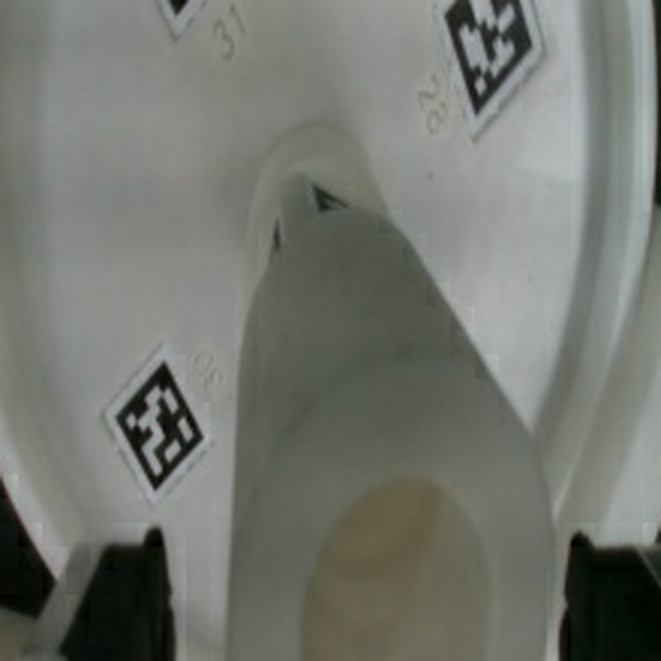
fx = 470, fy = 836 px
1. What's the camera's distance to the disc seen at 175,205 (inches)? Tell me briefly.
That's 5.4 in.
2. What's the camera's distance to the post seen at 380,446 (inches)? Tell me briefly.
That's 2.1 in.
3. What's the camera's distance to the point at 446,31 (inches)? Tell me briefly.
That's 5.3 in.
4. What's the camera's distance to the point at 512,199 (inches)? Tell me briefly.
That's 5.8 in.
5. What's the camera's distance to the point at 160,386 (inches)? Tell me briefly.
That's 5.9 in.
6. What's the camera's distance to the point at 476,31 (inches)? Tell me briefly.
That's 5.4 in.
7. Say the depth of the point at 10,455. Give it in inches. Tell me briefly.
Maybe 5.3 in.
